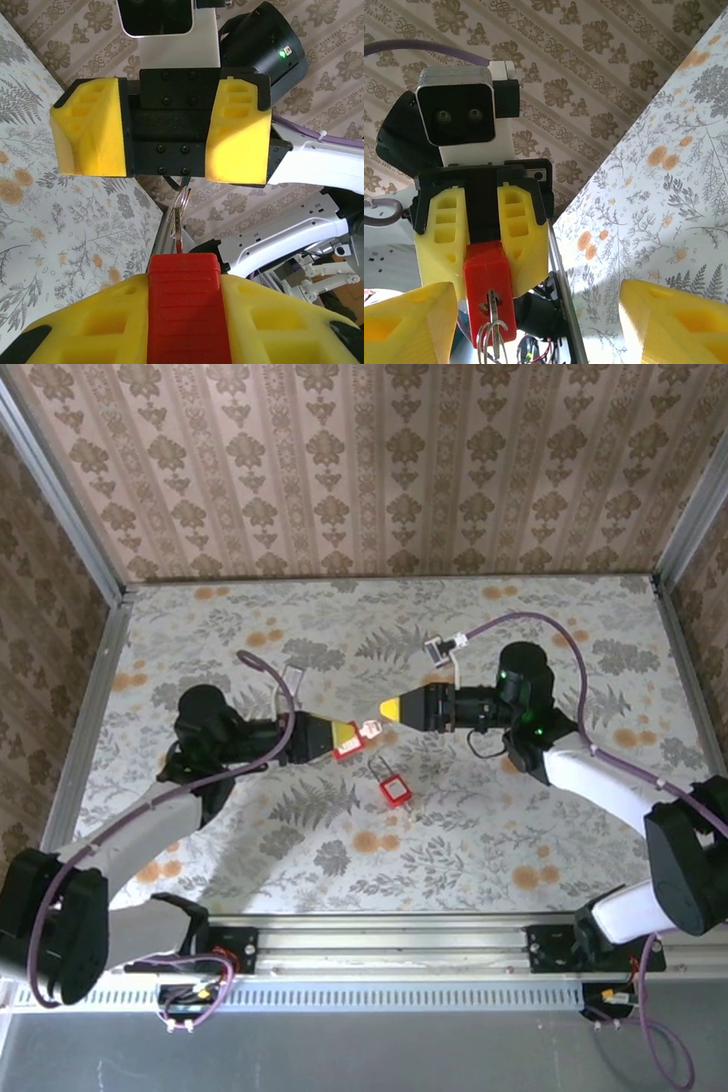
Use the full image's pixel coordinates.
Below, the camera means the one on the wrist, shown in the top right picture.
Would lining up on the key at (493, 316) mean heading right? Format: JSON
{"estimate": false}
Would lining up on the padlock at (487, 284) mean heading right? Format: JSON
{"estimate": false}
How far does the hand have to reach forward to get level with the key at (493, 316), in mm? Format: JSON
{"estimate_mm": 21}
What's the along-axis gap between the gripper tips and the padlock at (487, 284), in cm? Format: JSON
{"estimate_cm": 2.9}
